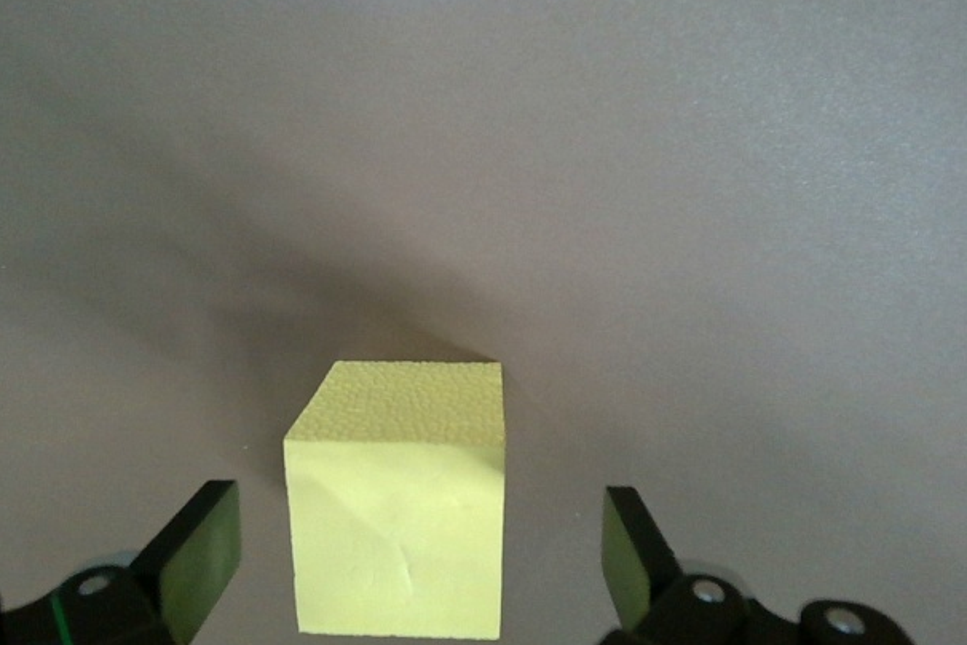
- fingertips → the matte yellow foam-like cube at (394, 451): 0.019 meters
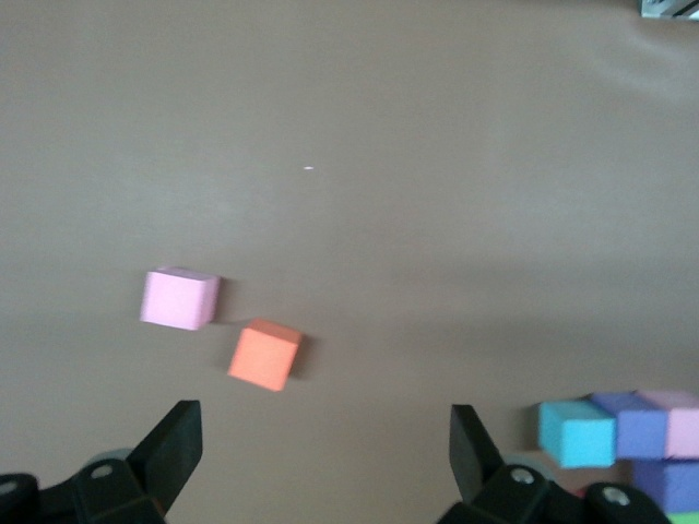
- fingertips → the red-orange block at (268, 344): 0.339 meters
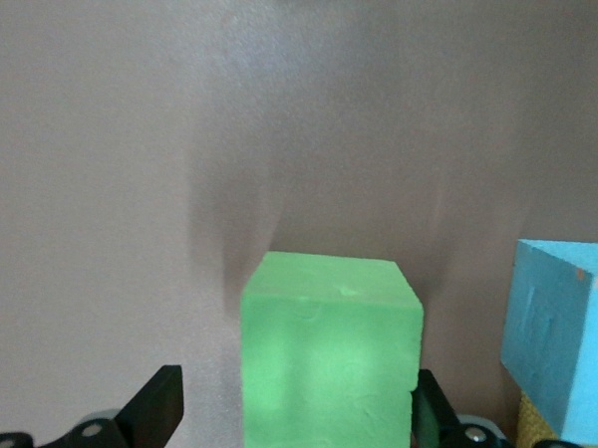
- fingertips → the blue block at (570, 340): 0.105 meters
